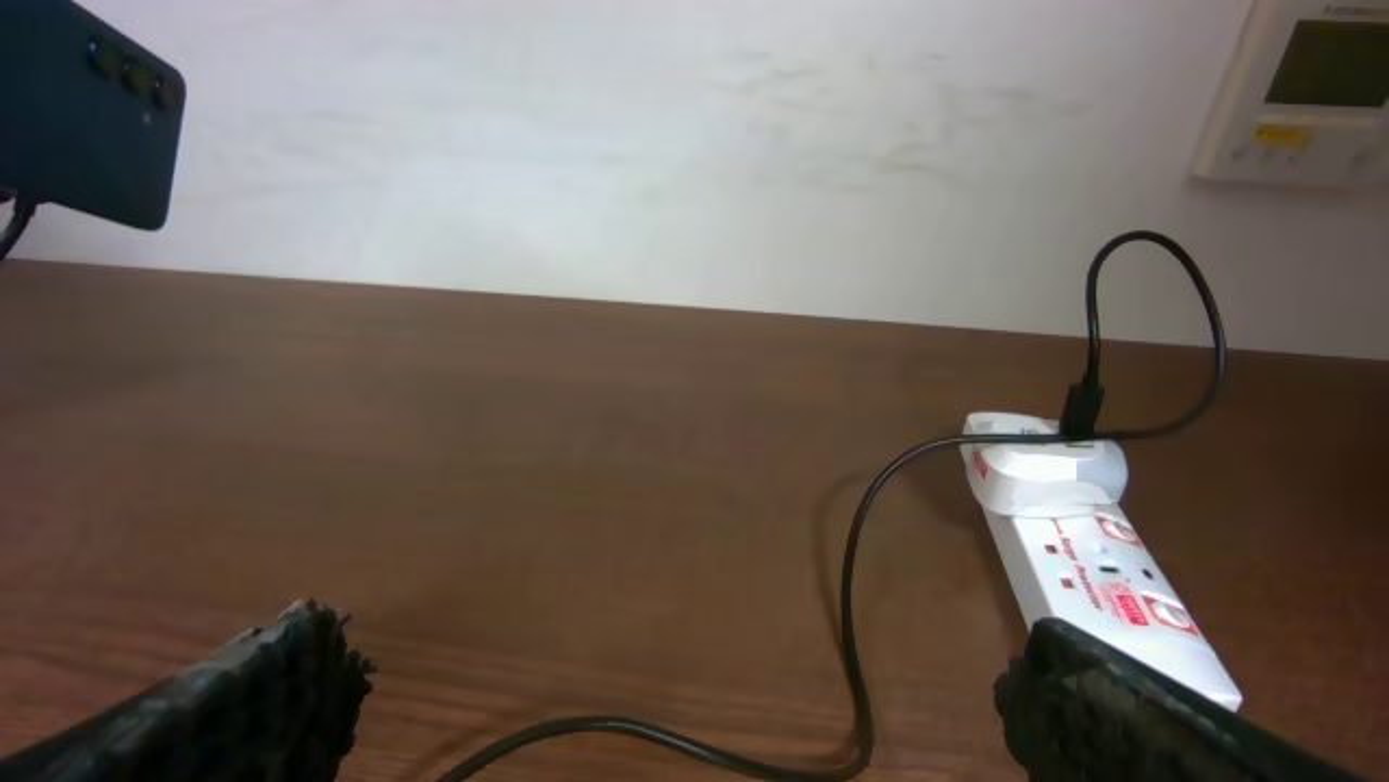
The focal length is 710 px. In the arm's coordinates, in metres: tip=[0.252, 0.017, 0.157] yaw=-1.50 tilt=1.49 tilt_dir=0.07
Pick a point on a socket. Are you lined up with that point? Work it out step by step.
Socket: pixel (1097, 570)
Spot straight below the gripper: below the image
Gap right in the image ≈ 0.188 m
Gap up in the image ≈ 0.171 m
Image right, in the arm's axes = (cos(yaw), sin(yaw)) = (cos(-1.50), sin(-1.50)) = (0.071, -0.997)
Image up, in the arm's axes = (-sin(yaw), cos(yaw)) = (0.997, 0.071)
Move = gap right × image right + gap up × image up = 0.188 × (0.071, -0.997) + 0.171 × (0.997, 0.071) = (0.184, -0.175) m
New position = tip + move = (0.252, 0.017) + (0.184, -0.175) = (0.436, -0.158) m
Distance to move = √(0.184² + (-0.175)²) = 0.254 m
Lined up (within 0.02 m)? 0.254 ≥ 0.02, so no
